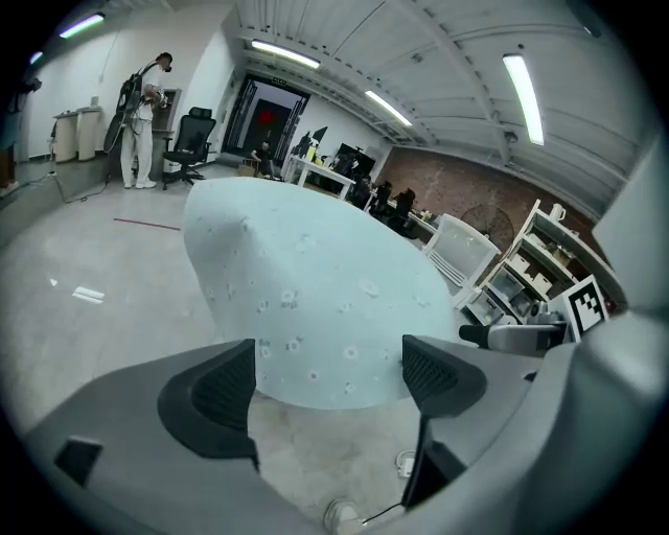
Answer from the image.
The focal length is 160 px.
### what is distance of pixel (x=297, y=176) to the camera
Give it in metres.
2.87

### please estimate depth for pixel (x=348, y=130)
Give it in metres.
4.04

### Depth reading at pixel (x=435, y=167) (metres)?
3.31

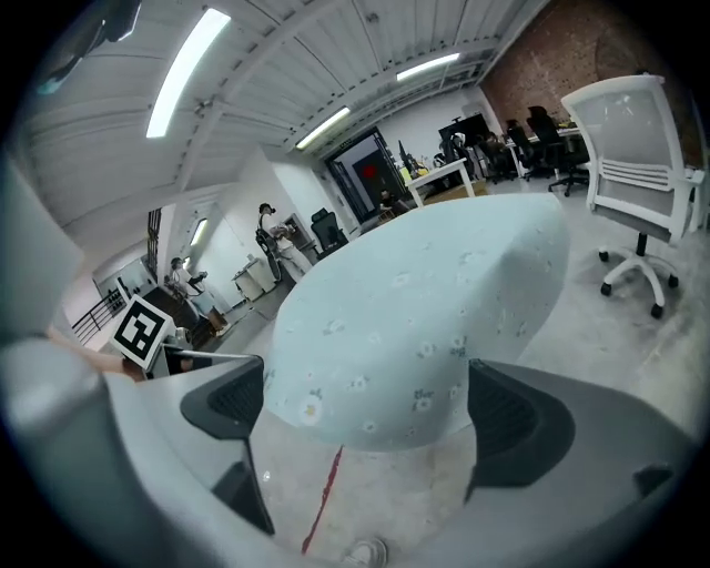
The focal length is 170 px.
### what is distance of pixel (x=287, y=208) to the camera
Give it in metres.
2.96

### please estimate depth for pixel (x=283, y=198)
Give it in metres.
2.88

### Depth reading at pixel (x=271, y=154) (metres)?
2.65

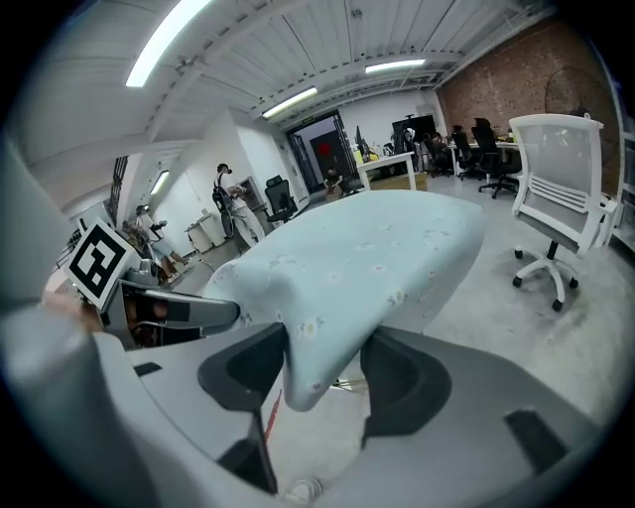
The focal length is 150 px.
### what is distance of pixel (x=439, y=168) to the camera
Give it in metres.
3.25

### please estimate depth for pixel (x=224, y=173)
Give it in metres.
2.15

### Depth reading at pixel (x=250, y=180) (metres)?
2.71

